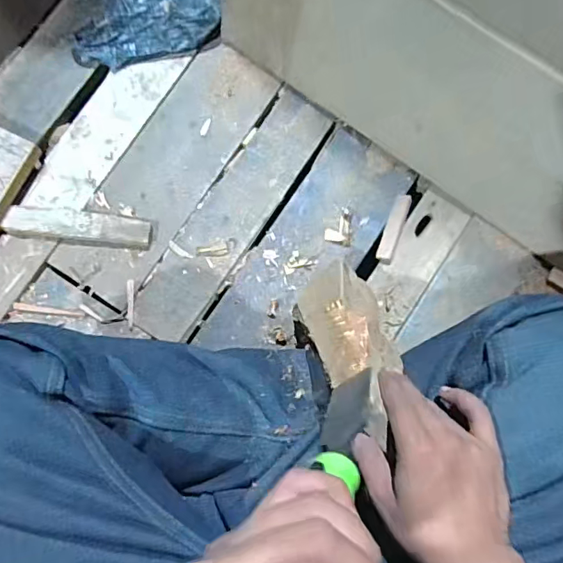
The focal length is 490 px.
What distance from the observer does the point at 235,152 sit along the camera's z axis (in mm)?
699

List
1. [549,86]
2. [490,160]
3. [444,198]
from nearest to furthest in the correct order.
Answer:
[549,86] < [490,160] < [444,198]

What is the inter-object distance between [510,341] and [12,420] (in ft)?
1.276

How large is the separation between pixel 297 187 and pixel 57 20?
1.373ft

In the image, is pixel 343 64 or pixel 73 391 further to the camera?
pixel 343 64

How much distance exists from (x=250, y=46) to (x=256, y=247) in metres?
0.280

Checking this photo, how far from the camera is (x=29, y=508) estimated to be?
0.361 meters

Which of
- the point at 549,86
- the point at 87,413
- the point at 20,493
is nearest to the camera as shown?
the point at 20,493

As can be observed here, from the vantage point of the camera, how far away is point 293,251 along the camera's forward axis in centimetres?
66.6

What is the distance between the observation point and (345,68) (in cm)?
63.6

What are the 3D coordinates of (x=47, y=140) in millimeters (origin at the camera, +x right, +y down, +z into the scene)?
(-327, -194, 700)

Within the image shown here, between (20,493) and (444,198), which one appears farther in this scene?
(444,198)

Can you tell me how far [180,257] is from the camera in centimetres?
66.1

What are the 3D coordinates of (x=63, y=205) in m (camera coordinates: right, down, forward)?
(-0.292, -0.099, 0.663)

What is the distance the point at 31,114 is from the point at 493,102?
59.5cm

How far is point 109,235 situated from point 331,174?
31.1 centimetres

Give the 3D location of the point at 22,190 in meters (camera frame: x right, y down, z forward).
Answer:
(-0.353, -0.121, 0.674)

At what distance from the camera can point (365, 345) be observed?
417 millimetres

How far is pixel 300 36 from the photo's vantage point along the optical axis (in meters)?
0.645

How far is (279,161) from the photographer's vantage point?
693 millimetres

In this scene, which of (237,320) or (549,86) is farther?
(237,320)

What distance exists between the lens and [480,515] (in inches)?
12.68

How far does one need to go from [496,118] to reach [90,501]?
1.847 ft
